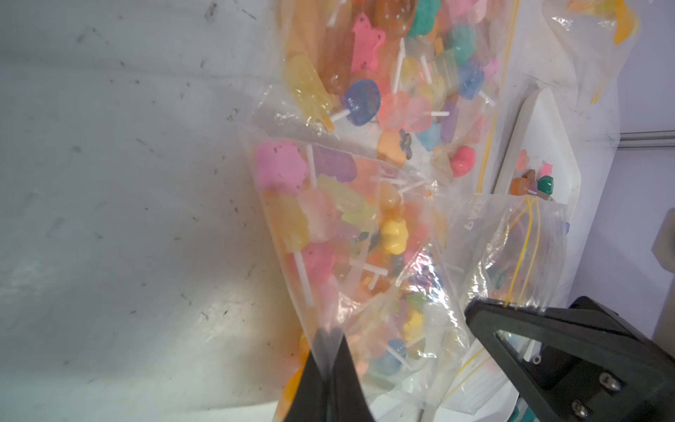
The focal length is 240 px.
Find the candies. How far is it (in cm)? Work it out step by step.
Pixel: (392, 233)
Edge pixels: (394, 218), (394, 254)
Span in the image = 254 − 218 = 36 px
Physical span ≈ 2.1 cm
Depth = focal length × physical span ÷ span in the image = 240 × 2.1 ÷ 36 = 14.0 cm
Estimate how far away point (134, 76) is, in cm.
8.2
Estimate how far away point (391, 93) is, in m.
0.13
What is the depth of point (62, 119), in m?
0.07
